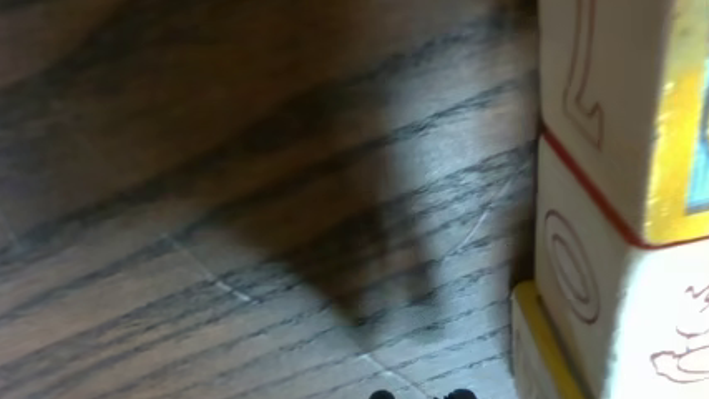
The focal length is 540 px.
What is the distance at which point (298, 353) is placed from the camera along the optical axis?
10.1 centimetres

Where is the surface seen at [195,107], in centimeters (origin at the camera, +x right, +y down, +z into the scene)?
(-2.1, -1.2, 7.4)

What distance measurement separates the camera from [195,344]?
0.098 meters

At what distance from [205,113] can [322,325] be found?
1.71 inches

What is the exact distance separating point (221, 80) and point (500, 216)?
0.154 feet

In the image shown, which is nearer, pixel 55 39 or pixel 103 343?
pixel 55 39

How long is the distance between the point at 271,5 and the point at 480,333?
70mm

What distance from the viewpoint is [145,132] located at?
75 mm

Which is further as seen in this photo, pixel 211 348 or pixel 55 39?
pixel 211 348

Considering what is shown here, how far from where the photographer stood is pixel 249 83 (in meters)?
0.073

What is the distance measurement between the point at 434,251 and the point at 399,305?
0.043 feet

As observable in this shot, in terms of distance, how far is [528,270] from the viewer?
3.70 inches

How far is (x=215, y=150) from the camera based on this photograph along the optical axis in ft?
0.254

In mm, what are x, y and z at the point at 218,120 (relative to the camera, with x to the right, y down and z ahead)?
(-18, -10, 75)

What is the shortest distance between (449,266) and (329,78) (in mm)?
39

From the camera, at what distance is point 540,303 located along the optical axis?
0.090m

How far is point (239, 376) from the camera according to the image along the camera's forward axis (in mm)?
104

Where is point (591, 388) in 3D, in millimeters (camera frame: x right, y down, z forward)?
(33, 26, 70)

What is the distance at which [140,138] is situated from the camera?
76 mm

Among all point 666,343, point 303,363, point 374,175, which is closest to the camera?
point 666,343

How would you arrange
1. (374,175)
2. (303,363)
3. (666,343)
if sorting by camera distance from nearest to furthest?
1. (666,343)
2. (374,175)
3. (303,363)

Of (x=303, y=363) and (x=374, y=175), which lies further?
(x=303, y=363)
